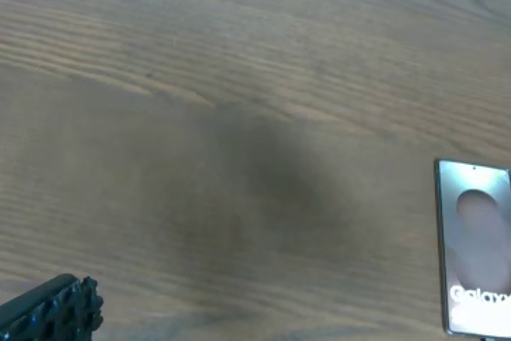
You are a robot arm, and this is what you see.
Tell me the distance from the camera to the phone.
Depth: 40.4 cm.
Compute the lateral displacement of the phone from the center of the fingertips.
About 15.1 cm right.
